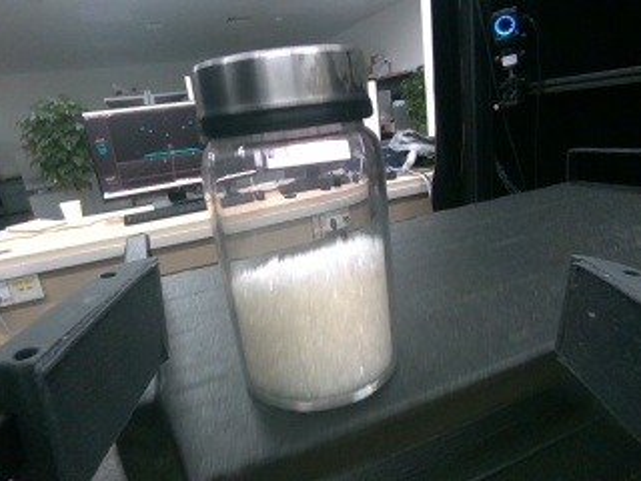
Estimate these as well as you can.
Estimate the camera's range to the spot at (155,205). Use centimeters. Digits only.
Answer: 178.2
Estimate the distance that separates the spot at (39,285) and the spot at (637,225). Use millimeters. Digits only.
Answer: 1478
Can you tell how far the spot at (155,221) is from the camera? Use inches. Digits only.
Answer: 59.6
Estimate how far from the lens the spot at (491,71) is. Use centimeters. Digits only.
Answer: 118.2
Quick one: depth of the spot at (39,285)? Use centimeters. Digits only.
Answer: 130.7
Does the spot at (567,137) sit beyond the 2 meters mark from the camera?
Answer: No
